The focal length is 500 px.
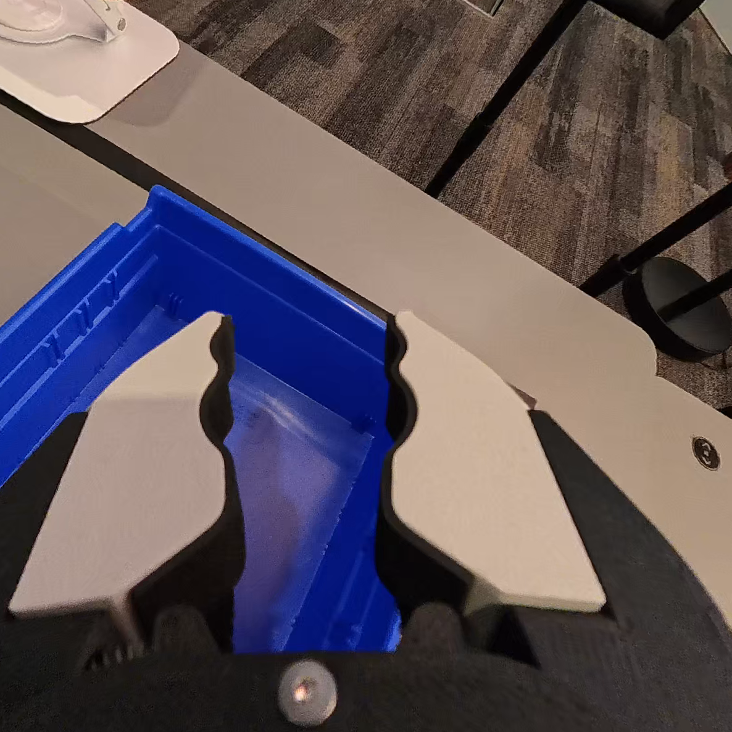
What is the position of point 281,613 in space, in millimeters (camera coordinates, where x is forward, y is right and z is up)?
(294, -53, -144)

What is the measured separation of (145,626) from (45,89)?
45.7 centimetres

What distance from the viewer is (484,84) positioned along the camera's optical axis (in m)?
2.036

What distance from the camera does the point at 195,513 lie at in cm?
7.2

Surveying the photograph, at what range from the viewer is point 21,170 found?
333mm

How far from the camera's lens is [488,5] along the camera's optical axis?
7.767 feet

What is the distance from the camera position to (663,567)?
0.239ft

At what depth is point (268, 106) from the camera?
0.463 metres

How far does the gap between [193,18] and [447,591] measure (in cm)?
195.3

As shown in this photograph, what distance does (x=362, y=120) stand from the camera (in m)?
1.640

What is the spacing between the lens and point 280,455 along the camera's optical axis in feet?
1.087

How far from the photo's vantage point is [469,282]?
0.477 metres

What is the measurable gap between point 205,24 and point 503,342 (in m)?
1.668

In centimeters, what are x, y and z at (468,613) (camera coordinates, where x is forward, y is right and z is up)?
(6.8, 1.3, -3.2)

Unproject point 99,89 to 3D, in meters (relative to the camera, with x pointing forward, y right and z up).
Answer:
(0.385, -0.227, 0.234)
